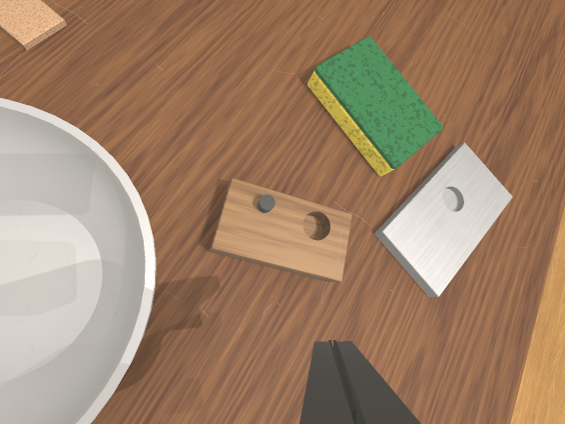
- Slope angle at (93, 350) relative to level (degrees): 48
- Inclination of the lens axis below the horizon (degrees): 71
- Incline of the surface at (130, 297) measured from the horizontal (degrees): 57
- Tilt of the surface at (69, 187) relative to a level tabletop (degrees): 48
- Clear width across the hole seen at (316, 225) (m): 0.020
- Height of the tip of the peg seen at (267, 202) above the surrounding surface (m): 0.009
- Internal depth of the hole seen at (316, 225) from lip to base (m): 0.015
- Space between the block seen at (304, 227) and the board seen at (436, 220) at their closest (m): 0.031
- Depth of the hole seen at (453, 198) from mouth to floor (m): 0.006
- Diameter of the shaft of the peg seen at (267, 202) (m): 0.011
